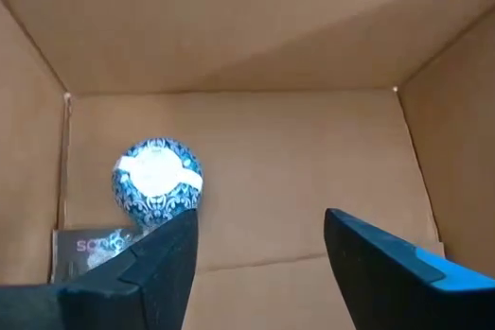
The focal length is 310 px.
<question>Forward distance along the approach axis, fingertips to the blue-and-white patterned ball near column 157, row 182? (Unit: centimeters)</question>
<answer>The blue-and-white patterned ball near column 157, row 182: 8.6 cm.</answer>
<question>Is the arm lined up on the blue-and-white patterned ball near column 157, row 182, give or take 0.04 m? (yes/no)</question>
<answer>no</answer>
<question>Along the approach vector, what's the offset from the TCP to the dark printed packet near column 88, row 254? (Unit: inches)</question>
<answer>3.7 in from the fingertips.</answer>
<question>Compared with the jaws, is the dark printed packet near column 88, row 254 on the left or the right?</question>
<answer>left</answer>
